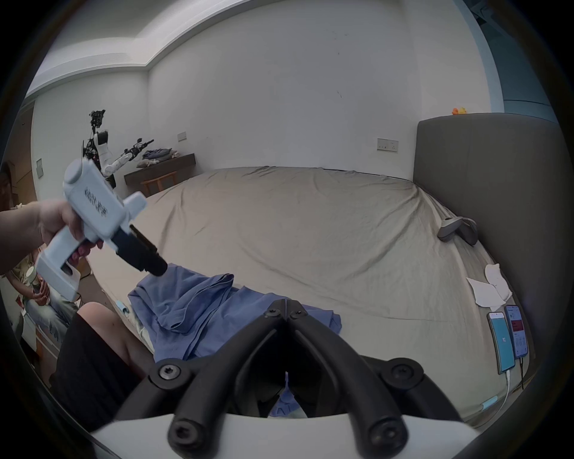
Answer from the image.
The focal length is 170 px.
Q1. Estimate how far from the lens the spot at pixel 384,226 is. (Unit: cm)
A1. 51.0 cm.

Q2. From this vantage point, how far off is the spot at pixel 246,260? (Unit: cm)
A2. 40.6 cm.

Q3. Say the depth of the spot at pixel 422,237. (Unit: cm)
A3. 43.6 cm.

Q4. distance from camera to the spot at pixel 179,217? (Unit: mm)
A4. 662 mm.

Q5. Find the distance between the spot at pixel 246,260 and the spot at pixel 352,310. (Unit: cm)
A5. 26.5 cm.

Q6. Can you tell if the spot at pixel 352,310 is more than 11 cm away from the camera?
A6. Yep.

